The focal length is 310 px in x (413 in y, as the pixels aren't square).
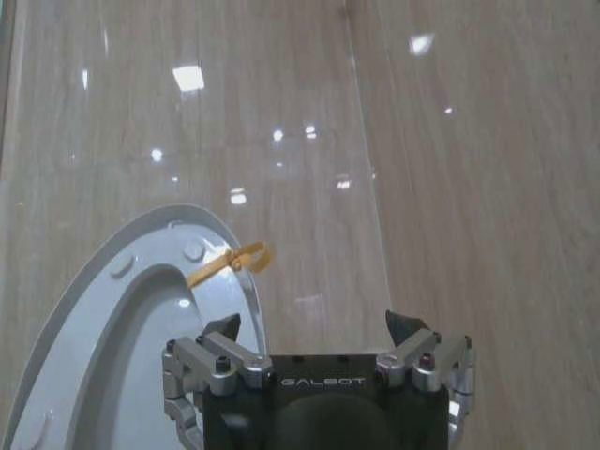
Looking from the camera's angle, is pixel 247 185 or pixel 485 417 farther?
pixel 247 185

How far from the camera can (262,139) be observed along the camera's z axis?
0.855 metres

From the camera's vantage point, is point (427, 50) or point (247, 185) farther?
point (247, 185)

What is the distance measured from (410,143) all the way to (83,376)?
608 millimetres

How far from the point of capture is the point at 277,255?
79.0cm

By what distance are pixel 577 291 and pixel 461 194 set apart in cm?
17.2

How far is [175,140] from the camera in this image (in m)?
0.859

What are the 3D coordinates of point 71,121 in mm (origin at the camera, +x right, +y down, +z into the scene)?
(-667, -235, 876)

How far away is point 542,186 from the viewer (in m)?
0.263

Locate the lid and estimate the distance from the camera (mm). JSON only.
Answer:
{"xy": [75, 357], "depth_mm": 476}

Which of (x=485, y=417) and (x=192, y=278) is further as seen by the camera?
(x=192, y=278)

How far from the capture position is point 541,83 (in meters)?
0.259

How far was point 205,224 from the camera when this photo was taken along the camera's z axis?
56.7cm

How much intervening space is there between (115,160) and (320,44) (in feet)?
2.095

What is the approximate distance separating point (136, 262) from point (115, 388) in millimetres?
160

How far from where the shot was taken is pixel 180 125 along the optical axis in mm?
868

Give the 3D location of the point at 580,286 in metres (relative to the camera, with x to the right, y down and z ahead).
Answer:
(0.214, 0.033, 0.231)

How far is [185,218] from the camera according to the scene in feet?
1.945
